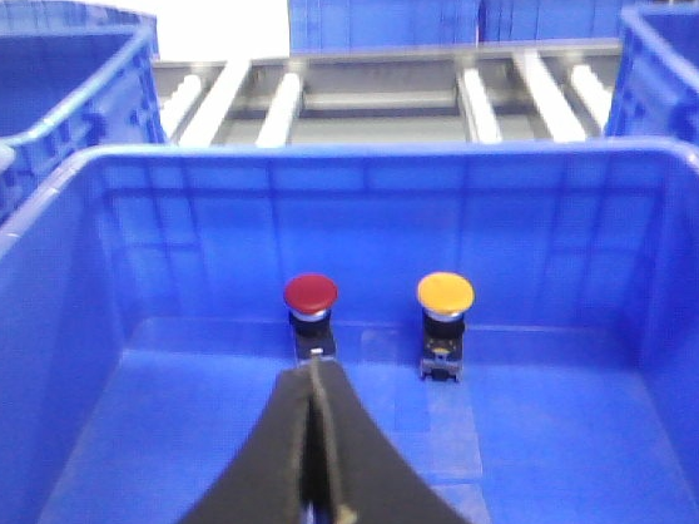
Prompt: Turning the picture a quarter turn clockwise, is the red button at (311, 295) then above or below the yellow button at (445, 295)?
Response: above

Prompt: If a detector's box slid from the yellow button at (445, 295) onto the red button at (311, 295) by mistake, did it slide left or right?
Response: left

